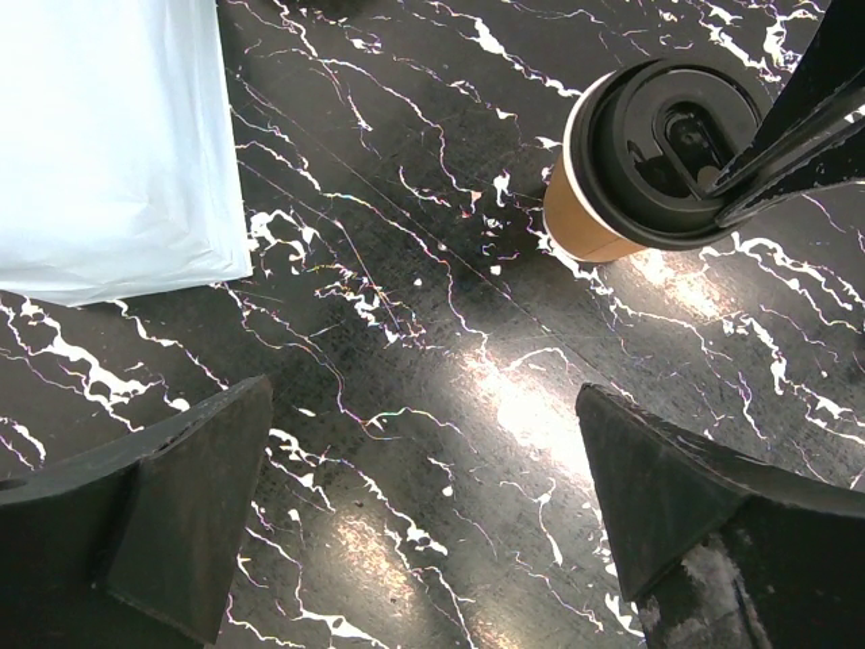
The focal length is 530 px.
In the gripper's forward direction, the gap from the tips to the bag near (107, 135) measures 0.074 m.
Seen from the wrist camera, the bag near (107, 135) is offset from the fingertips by 0.105 m left.
